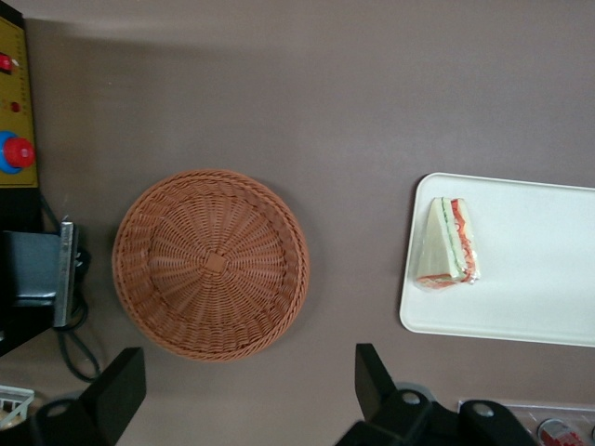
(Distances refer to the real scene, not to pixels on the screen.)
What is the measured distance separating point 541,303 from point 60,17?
89.3cm

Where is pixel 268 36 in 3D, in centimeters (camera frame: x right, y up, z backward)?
(-4.9, 29.3, -54.9)

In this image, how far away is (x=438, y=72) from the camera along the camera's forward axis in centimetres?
55.9

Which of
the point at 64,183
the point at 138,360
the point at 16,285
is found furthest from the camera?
the point at 64,183

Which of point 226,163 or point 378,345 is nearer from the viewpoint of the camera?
point 226,163

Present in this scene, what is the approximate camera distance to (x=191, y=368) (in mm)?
619

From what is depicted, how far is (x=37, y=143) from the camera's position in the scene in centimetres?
56.3

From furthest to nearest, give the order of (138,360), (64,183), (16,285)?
(64,183)
(16,285)
(138,360)

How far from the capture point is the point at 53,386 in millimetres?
621

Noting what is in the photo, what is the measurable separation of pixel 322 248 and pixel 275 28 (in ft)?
1.149

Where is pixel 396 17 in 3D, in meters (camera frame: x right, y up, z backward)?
(0.147, 0.322, -0.548)

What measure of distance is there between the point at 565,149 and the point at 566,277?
213mm

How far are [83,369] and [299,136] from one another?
53.9cm

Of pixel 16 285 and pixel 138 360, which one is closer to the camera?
pixel 138 360

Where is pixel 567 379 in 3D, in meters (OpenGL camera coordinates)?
(0.467, -0.265, -0.628)

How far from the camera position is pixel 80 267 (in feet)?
1.846

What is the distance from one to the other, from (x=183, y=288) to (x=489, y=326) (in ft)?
1.700

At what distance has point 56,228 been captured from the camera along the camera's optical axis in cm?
57.7

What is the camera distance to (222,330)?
0.590 meters

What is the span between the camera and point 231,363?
2.031 feet

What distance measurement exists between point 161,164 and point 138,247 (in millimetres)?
135

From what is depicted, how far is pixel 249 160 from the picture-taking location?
57.2cm

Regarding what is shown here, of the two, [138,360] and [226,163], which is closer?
[138,360]
